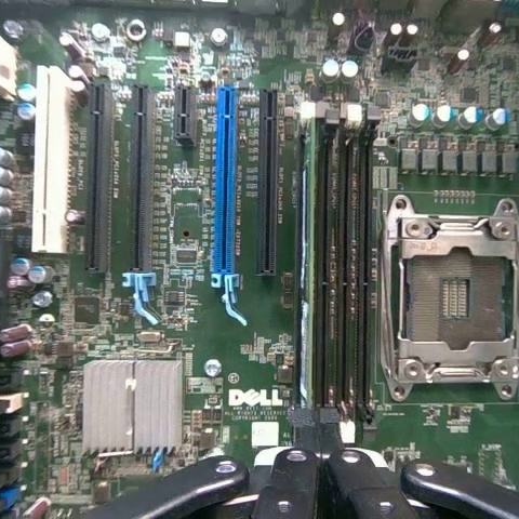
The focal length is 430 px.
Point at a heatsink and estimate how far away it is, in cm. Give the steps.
Location: (132, 397)
Endpoints: (83, 406), (182, 406)
Size in the image = 182 - 83 = 99 px
True size ≈ 4.5 cm
Depth = focal length × true size / size in the image = 430 × 4.5 / 99 = 19.5 cm
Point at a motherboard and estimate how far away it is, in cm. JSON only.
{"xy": [266, 216], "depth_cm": 21.2}
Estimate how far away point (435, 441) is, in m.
0.218
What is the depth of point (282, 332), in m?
0.215
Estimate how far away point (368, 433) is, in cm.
21.5
